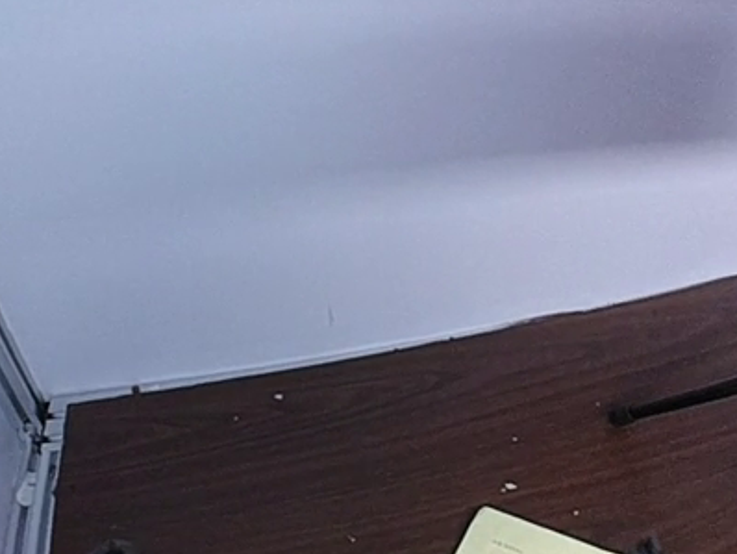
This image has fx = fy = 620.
Which of the spot at (334, 54) and the spot at (676, 163) is at the greater distance from the camera? Answer in a sentence.
That would be the spot at (676, 163).
Where along the depth axis is the spot at (243, 486), counting from the camera? A rough figure will do. Answer in a sentence.
I'd estimate 461 millimeters.
How far is the spot at (715, 104) to the spot at (676, 163)? A rough figure will do. Tell me briefly.
72 millimeters or so.
How far away from the viewer does the spot at (715, 104) sit? A rough figure will do. Answer in a sentence.
Its depth is about 522 millimeters.
Can you tell how far the spot at (460, 462) is from the camera? A rough figure will do. Answer in a sentence.
I'd estimate 474 millimeters.
What is the distance between the camera and the spot at (639, 26)? A rough figure will do. Tell me briefly.
Looks like 464 millimeters.
How far is the spot at (243, 486) from the spot at (76, 347)? A rough figure will do. Tell me briefly.
Straight line: 206 millimeters.
Find the depth of the spot at (76, 347). A rough figure will do. Tell me briefly.
Somewhere near 526 millimeters.
